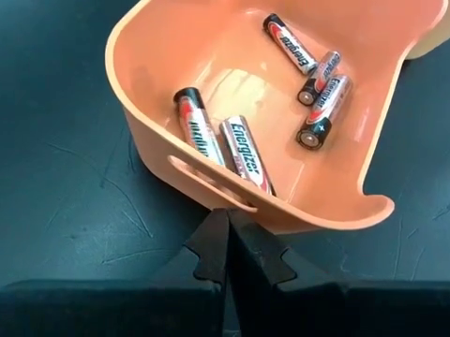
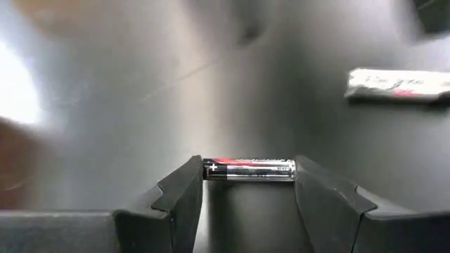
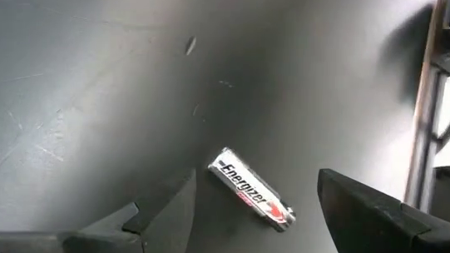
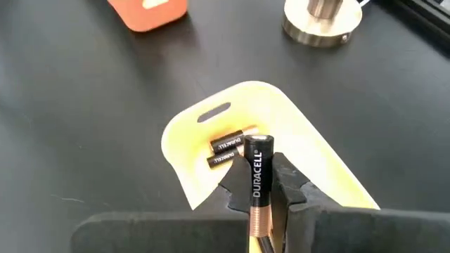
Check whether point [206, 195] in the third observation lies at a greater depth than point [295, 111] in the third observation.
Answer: no
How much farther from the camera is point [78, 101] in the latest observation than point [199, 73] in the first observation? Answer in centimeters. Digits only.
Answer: 8.9
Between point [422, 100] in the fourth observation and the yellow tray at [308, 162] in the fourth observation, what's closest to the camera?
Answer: yellow tray at [308, 162] in the fourth observation
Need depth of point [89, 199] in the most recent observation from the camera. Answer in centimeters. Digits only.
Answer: 22.1
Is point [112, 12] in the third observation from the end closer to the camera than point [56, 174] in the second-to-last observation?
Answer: no
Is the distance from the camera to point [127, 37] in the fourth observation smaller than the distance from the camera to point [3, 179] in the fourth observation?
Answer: no
